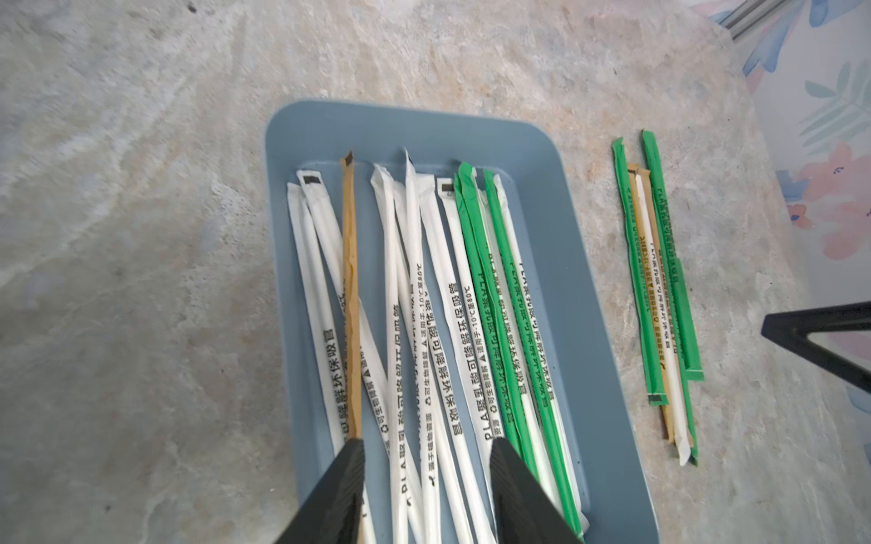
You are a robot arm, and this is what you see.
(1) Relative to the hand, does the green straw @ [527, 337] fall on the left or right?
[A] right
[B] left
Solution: A
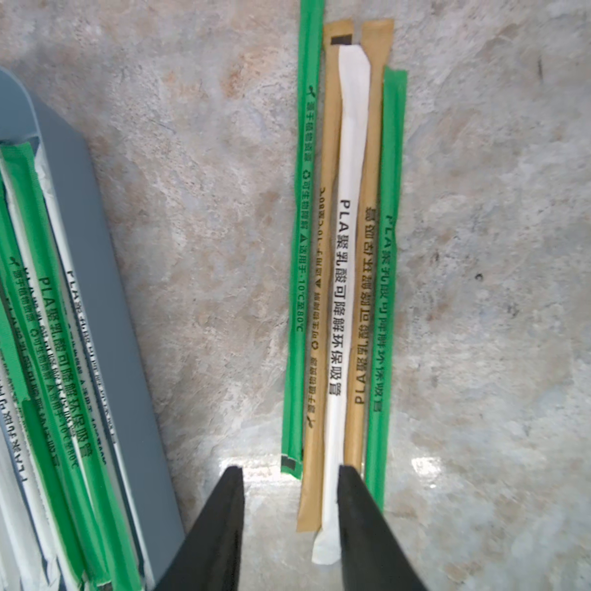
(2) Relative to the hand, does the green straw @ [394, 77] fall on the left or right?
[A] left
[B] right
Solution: B
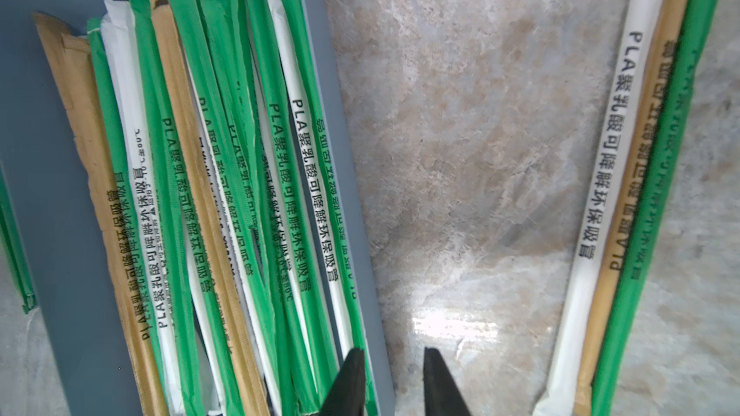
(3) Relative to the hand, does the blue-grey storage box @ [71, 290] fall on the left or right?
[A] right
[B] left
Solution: B
